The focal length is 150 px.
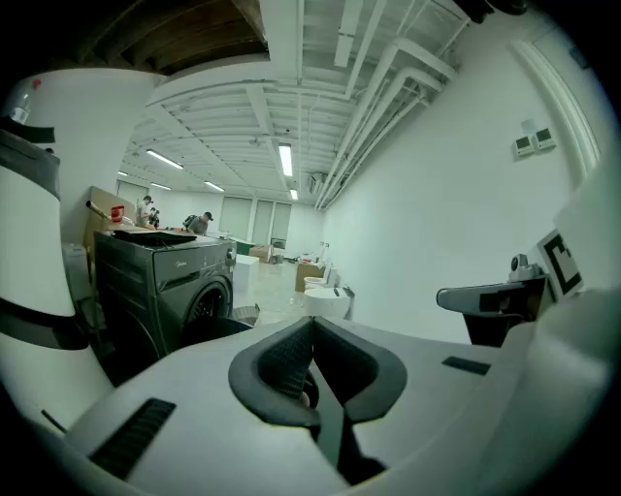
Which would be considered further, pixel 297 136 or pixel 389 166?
pixel 297 136

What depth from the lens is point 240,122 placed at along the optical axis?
6.831 ft

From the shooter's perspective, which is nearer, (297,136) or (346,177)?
(297,136)

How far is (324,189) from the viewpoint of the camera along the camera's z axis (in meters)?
4.33

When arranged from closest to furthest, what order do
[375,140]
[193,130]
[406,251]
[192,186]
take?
[406,251] → [375,140] → [193,130] → [192,186]

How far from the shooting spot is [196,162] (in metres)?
3.60

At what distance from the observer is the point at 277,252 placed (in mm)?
5517

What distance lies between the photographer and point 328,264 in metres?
3.40

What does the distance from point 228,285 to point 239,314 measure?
2.976 ft

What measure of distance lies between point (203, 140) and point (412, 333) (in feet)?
16.19

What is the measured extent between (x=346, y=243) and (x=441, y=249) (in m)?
2.17

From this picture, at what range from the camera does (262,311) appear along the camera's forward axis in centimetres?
231.9

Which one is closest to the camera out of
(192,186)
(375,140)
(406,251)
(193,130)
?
(406,251)

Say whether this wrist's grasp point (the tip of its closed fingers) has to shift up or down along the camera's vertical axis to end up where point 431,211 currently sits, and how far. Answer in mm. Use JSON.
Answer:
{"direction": "up", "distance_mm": 335}

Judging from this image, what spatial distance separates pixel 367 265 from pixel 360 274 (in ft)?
0.70

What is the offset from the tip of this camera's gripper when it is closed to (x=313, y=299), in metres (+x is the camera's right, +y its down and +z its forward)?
(0.040, 0.758, 2.035)

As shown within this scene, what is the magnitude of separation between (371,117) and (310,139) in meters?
1.52

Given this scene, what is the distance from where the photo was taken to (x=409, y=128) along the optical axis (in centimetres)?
124.2

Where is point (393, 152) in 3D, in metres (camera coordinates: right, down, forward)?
(1.101, -1.251, 1.618)

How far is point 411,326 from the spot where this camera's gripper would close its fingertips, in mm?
1324

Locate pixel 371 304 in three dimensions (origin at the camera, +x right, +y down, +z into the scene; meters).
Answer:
(0.744, 0.724, 1.673)

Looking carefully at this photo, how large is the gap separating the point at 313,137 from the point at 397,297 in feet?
9.68

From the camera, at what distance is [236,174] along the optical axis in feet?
14.92

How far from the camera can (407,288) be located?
115.4 cm

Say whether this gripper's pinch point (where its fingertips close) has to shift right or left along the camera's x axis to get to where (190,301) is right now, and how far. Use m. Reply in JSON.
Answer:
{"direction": "left", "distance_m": 0.529}

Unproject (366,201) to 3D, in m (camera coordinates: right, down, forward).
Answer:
(0.949, -0.774, 2.374)

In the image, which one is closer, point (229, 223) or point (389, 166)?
point (389, 166)
